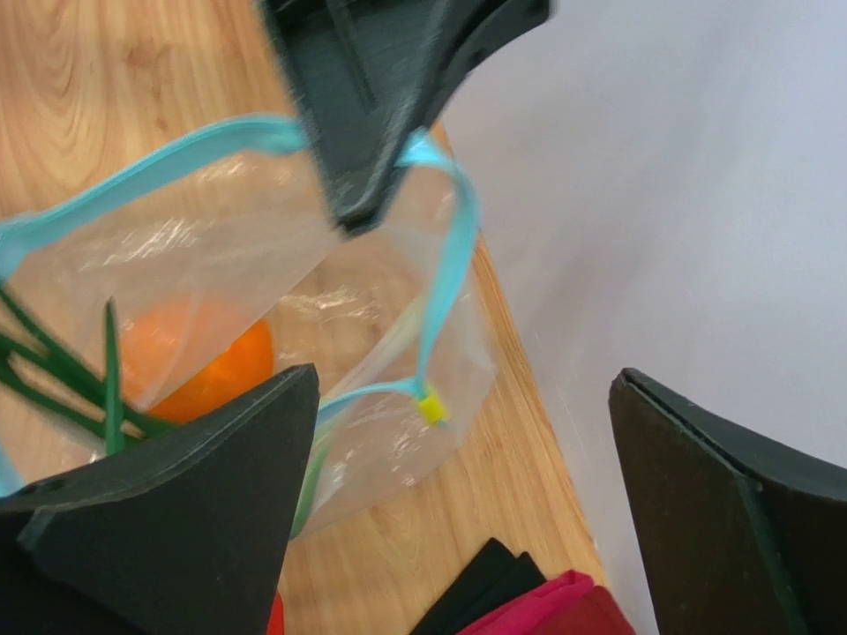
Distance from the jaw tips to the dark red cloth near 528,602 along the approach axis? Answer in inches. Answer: 0.3
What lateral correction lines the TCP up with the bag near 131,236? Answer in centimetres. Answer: 22.7 to the left
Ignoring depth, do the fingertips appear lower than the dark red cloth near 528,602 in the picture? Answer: no
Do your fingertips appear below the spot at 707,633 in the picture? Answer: no
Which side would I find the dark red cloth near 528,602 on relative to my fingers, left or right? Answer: right
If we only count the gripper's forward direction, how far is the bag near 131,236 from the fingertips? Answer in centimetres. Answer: 20.5
